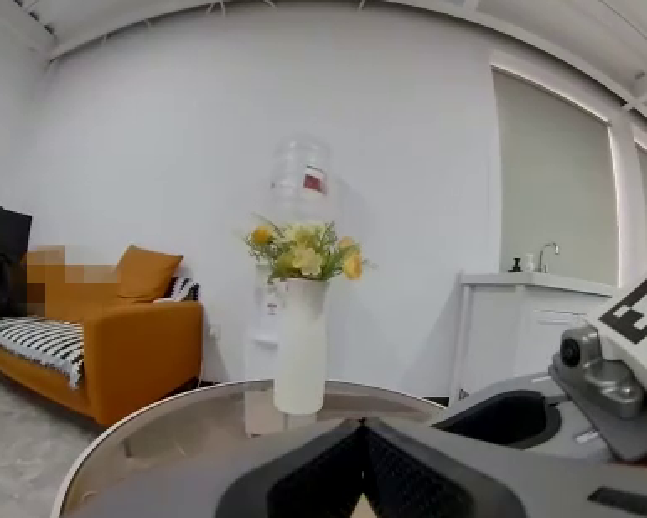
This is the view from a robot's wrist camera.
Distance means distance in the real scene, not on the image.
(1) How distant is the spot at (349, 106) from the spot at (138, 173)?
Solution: 138.4 cm
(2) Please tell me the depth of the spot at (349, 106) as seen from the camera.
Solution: The camera is 142.3 cm from the spot at (349, 106).
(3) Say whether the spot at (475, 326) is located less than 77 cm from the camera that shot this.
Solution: No.
